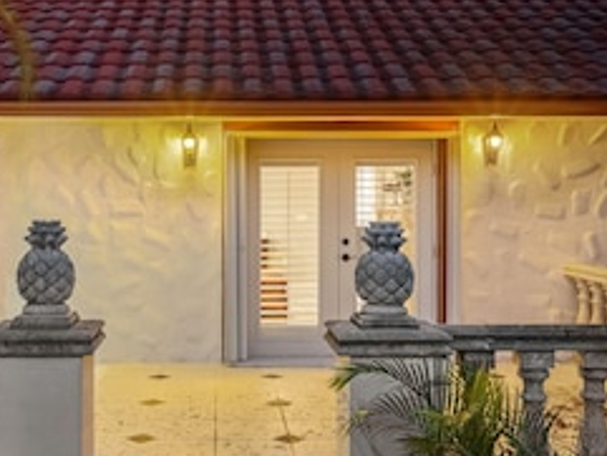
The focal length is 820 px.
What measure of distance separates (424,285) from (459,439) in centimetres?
620

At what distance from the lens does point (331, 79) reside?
8.19 metres

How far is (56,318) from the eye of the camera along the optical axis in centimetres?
400

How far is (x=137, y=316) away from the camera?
8.80 m

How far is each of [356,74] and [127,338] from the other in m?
3.69

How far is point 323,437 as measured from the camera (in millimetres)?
6313

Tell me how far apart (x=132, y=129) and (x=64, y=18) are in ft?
5.74

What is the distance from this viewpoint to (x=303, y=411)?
23.0ft

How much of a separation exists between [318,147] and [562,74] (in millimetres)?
2632

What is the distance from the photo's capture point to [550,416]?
156 inches

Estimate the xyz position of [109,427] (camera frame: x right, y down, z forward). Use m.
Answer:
(-1.54, 1.57, 6.32)

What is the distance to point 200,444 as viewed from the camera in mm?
5939

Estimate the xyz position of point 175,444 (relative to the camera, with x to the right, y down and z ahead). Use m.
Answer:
(-0.96, 1.59, 5.92)

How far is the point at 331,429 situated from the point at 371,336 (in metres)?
2.68

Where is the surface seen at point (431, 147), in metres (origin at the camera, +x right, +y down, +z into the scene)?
(1.41, -0.90, 9.49)

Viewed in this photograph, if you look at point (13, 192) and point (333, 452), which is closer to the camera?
point (333, 452)

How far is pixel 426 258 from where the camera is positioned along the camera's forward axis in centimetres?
946

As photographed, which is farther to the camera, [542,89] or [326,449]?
[542,89]

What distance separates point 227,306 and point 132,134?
7.00 feet

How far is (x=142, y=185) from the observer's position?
877 centimetres
